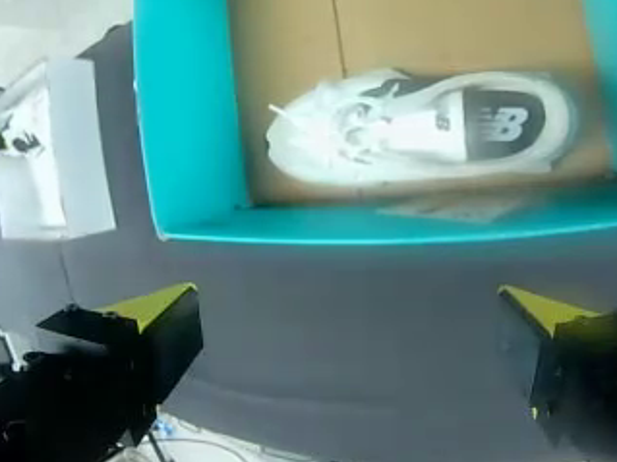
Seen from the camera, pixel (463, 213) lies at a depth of 28.7 cm.
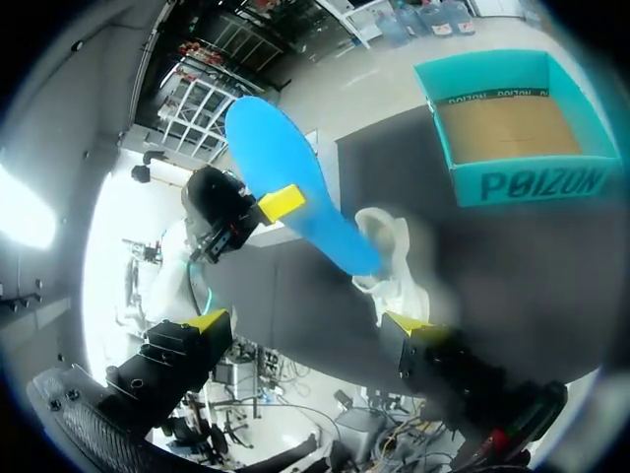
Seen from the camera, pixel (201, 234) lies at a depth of 25.2 cm.
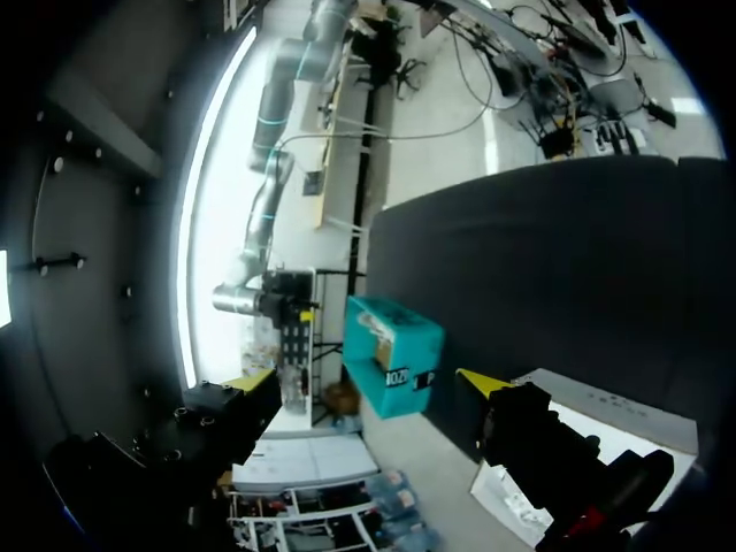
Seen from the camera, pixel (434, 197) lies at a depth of 70.6 cm.
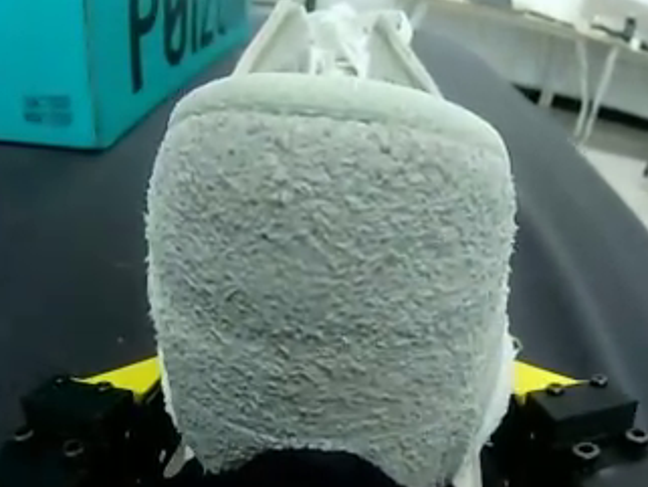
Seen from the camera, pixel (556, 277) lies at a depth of 20.4 cm.
